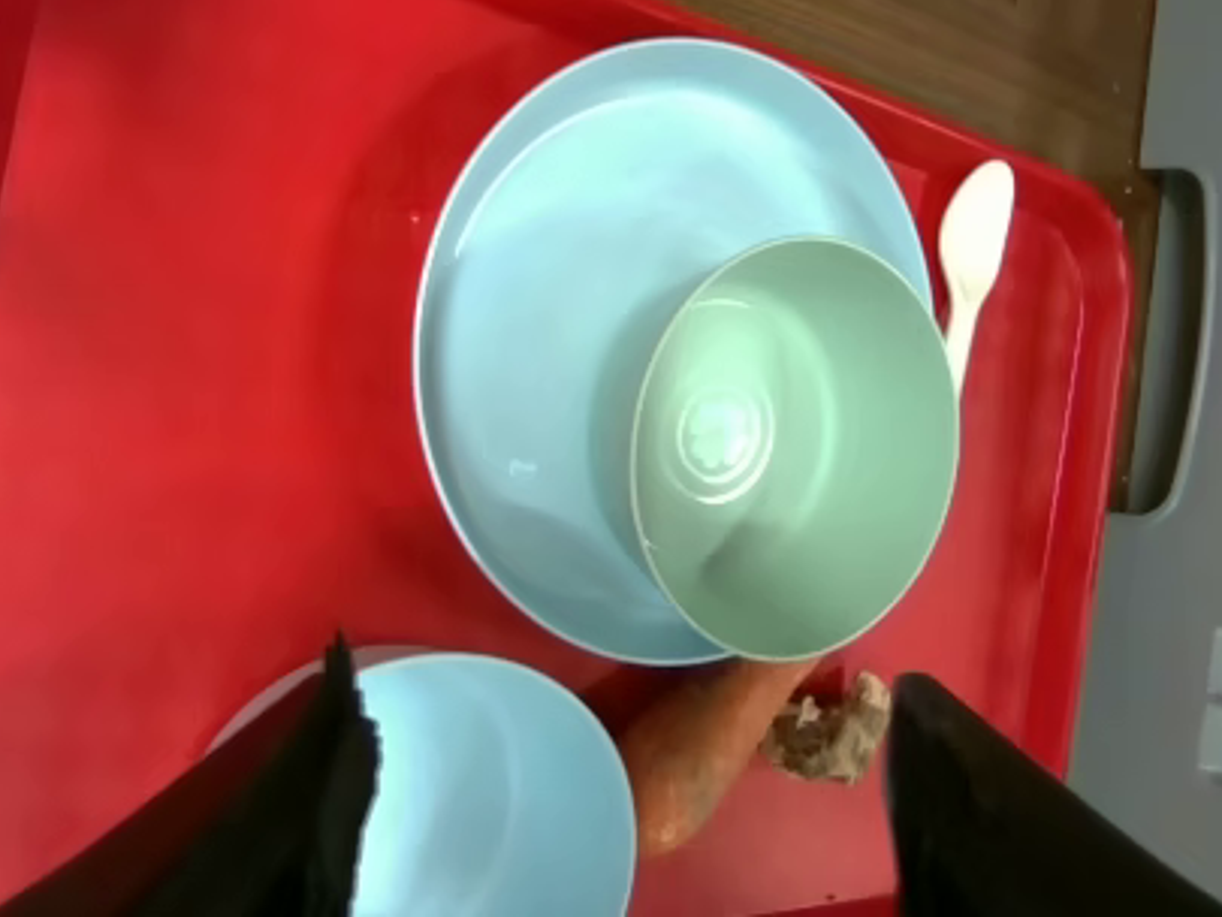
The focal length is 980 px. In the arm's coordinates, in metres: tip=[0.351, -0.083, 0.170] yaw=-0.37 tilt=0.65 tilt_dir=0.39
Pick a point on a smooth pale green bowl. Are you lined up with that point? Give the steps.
Smooth pale green bowl: pixel (798, 390)
Where the gripper would land if it went straight down: (286, 490)
Offset right in the image ≈ 0.165 m
Offset up in the image ≈ 0.024 m
Image right, in the arm's axes = (cos(yaw), sin(yaw)) = (cos(-0.37), sin(-0.37)) = (0.932, -0.362)
Image up, in the arm's axes = (-sin(yaw), cos(yaw)) = (0.362, 0.932)
Move = offset right × image right + offset up × image up = 0.165 × (0.932, -0.362) + 0.024 × (0.362, 0.932) = (0.162, -0.037) m
Target = tip + move = (0.351, -0.083) + (0.162, -0.037) = (0.513, -0.120) m
Length of the move = √(0.162² + (-0.037)²) = 0.166 m
Lined up (within 0.02 m)? 0.166 ≥ 0.02, so no
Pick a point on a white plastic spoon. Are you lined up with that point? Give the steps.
White plastic spoon: pixel (973, 233)
Where the gripper would land if it went straight down: (286, 490)
Offset right in the image ≈ 0.239 m
Offset up in the image ≈ 0.082 m
Image right, in the arm's axes = (cos(yaw), sin(yaw)) = (cos(-0.37), sin(-0.37)) = (0.932, -0.362)
Image up, in the arm's axes = (-sin(yaw), cos(yaw)) = (0.362, 0.932)
Move = offset right × image right + offset up × image up = 0.239 × (0.932, -0.362) + 0.082 × (0.362, 0.932) = (0.252, -0.010) m
Target = tip + move = (0.351, -0.083) + (0.252, -0.010) = (0.603, -0.093) m
Length of the move = √(0.252² + (-0.010)²) = 0.252 m
Lined up (within 0.02 m)? 0.252 ≥ 0.02, so no
